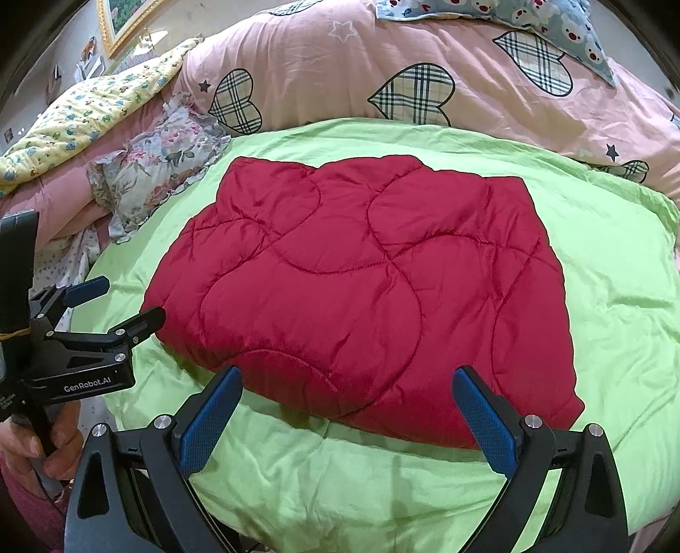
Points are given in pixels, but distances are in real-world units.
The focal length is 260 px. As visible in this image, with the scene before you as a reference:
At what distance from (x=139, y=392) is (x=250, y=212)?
33.2 centimetres

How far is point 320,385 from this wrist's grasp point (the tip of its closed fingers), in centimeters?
7.2

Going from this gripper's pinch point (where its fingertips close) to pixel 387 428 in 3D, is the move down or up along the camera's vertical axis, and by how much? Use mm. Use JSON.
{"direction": "down", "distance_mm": 72}

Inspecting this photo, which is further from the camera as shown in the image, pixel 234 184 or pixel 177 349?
pixel 234 184

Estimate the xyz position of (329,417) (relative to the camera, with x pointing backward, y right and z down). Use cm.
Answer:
(-20.7, -1.3, 11.1)

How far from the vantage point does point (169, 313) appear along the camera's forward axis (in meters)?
0.235

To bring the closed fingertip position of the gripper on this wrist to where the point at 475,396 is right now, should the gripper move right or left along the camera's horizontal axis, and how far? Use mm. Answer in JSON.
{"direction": "right", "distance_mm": 51}

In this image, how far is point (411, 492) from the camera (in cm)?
17.8

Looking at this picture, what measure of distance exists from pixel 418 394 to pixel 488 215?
20.8 centimetres

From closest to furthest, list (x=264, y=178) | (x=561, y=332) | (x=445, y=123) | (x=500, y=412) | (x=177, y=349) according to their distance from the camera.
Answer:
(x=500, y=412) → (x=561, y=332) → (x=177, y=349) → (x=264, y=178) → (x=445, y=123)

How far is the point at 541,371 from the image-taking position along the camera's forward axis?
13.9 centimetres

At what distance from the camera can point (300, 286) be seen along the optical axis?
0.730 ft

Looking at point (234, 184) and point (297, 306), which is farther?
point (234, 184)

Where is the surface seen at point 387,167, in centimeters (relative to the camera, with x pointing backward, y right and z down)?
(-32.0, 5.8, -16.5)

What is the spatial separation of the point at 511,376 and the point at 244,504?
0.285 m

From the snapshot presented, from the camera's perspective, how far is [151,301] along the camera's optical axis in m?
0.253

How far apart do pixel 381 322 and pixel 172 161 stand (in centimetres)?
67.9

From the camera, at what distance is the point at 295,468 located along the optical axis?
21.7 centimetres

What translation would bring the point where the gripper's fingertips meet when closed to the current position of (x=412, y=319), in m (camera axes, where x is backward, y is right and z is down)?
(-0.060, 0.050, -0.015)

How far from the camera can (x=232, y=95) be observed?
19.36 inches

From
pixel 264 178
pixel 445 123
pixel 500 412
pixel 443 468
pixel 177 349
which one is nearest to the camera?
pixel 500 412

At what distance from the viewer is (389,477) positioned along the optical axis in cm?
19.4

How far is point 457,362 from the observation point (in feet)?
0.544

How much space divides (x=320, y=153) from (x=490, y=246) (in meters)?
0.420

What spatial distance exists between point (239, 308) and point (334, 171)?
22.4 cm

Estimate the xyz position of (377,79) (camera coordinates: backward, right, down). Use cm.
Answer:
(-42.3, 7.1, -45.2)
